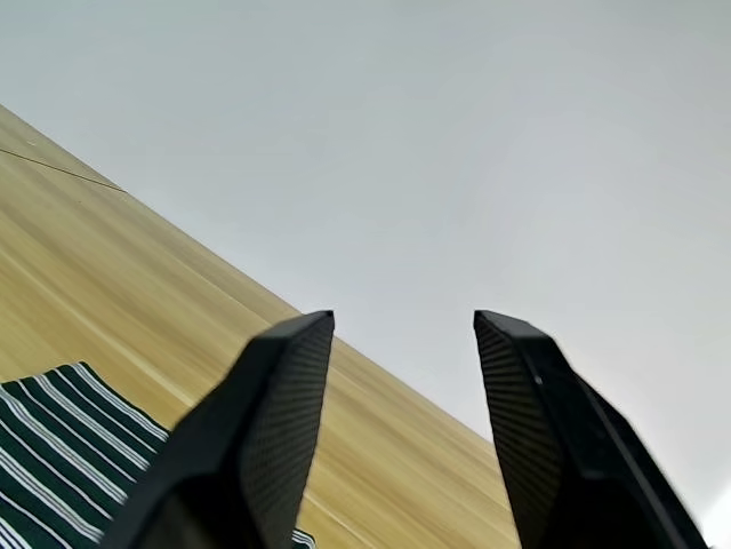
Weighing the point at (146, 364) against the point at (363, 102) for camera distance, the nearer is the point at (146, 364).
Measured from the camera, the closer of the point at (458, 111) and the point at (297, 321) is the point at (297, 321).
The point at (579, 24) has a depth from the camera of 556 mm.
